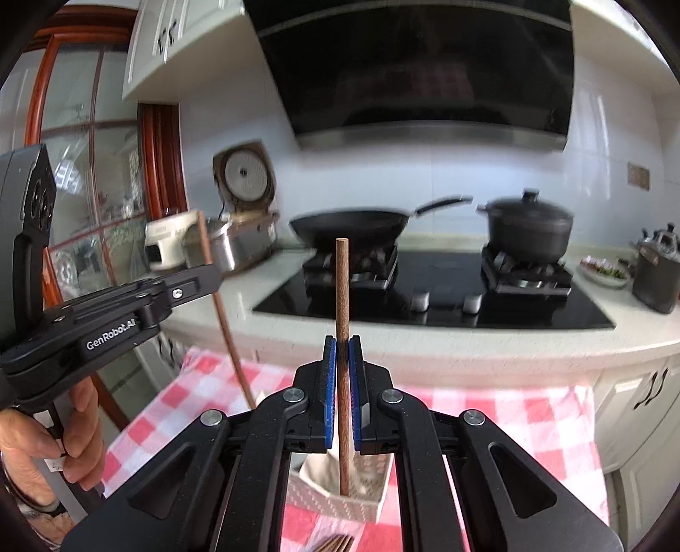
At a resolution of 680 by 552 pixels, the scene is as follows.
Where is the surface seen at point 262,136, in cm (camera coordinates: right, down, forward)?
(-31.7, -58.1, 90.5)

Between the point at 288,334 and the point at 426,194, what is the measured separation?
655 millimetres

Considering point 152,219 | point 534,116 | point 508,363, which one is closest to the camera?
point 508,363

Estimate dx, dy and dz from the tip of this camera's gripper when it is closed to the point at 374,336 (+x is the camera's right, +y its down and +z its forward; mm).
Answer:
(54, 56, 302)

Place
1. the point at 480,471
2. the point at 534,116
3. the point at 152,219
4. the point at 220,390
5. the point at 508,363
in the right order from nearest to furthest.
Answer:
the point at 480,471 < the point at 508,363 < the point at 220,390 < the point at 534,116 < the point at 152,219

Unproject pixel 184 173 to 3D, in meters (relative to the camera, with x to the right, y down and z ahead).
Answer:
(-0.807, -0.554, 1.095)

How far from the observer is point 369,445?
6.3cm

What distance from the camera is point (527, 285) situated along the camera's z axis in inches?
19.10

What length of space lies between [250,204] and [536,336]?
997mm

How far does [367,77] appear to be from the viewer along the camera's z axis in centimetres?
56.0

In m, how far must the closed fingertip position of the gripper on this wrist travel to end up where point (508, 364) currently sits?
0.336

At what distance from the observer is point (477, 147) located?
2.305ft

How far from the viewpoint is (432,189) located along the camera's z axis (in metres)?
0.810

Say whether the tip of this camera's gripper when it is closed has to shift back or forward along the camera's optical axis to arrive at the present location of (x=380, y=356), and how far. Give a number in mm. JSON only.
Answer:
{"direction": "forward", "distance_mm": 264}

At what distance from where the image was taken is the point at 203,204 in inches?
44.46

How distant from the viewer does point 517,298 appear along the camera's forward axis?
475mm

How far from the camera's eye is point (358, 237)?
1.812 ft

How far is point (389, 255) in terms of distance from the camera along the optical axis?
25.08 inches

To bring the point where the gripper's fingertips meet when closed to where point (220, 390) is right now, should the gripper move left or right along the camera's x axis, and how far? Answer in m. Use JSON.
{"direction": "left", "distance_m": 0.240}

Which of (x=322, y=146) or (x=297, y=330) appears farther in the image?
(x=322, y=146)

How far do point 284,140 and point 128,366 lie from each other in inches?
73.57

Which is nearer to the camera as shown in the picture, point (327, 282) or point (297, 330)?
point (297, 330)

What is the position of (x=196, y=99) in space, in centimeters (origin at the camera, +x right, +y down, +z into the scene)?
(-70.7, -88.1, 90.3)

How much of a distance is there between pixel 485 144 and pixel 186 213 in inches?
43.73

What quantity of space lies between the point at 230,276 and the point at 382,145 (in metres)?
0.657

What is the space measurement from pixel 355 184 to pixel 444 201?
0.348 meters

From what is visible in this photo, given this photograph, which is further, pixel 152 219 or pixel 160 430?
pixel 152 219
